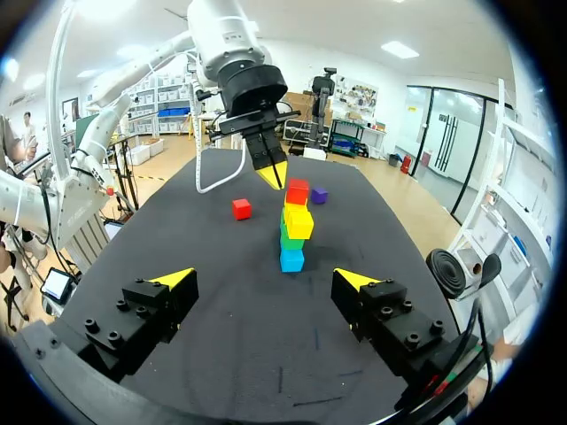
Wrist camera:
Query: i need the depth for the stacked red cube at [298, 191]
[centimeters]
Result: 27.6
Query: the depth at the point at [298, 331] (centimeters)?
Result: 19.9
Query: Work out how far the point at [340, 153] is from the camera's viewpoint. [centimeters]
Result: 383.3
